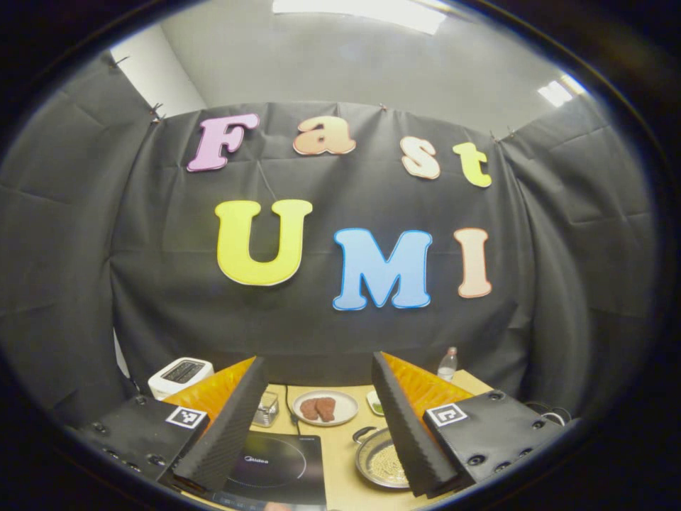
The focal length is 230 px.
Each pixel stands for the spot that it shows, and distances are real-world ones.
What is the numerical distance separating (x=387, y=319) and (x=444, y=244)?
40.1 centimetres

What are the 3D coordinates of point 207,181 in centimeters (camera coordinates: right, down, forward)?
(-51.9, -34.2, 74.6)

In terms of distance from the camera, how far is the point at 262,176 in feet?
2.592

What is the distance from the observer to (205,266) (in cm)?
70.3

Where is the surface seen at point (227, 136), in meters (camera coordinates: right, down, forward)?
(-0.486, -0.613, 0.793)

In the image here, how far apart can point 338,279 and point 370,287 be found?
0.394 feet

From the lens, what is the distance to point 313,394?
65.4 cm

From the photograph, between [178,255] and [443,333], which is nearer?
[178,255]

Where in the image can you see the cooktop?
(272,465)

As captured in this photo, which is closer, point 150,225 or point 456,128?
point 150,225

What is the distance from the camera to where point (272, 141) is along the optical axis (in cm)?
82.3

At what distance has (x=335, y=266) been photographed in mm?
786

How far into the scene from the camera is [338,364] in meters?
0.772

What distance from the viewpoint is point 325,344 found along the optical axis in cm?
76.8

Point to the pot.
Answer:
[381,461]

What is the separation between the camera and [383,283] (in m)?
0.802

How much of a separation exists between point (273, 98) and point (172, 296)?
8.242 ft

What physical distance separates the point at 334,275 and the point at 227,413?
71.6 centimetres

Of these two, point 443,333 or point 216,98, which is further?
point 216,98
